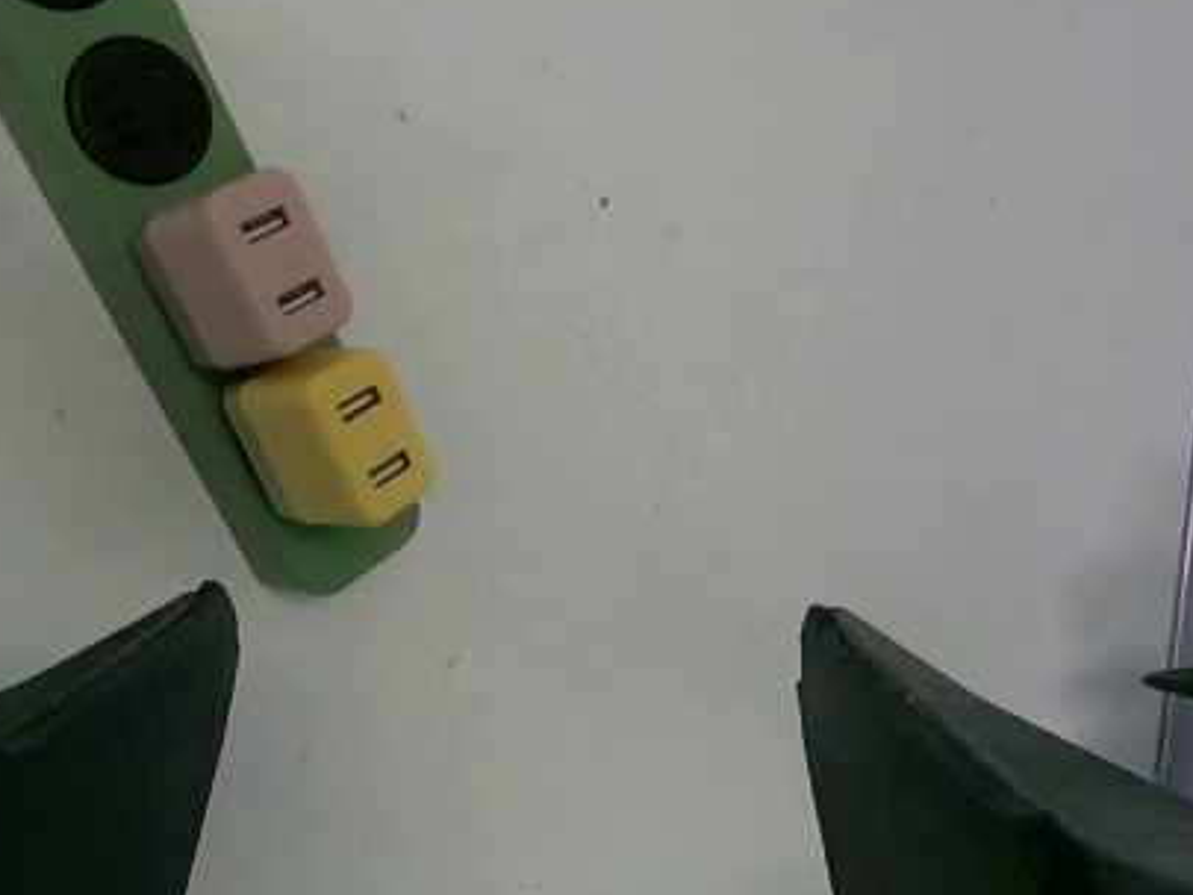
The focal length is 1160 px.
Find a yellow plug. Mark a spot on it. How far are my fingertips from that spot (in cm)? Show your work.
Where the fingertips would meet: pixel (515, 624), depth ~ 14.9 cm
Yellow plug: pixel (325, 428), depth ~ 27.1 cm
Forward = object depth - fingertip depth = 27.1 - 14.9 = 12.2 cm
Right of the fingertips ~ -4.9 cm
Down from the fingertips ~ -3.2 cm
Total distance = sqrt(forward**2 + right**2 + down**2) = sqrt(12.2**2 + (-4.9)**2 + (-3.2)**2) = 13.5 cm
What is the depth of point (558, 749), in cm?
42.1
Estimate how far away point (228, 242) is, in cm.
25.5
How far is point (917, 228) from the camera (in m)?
0.54
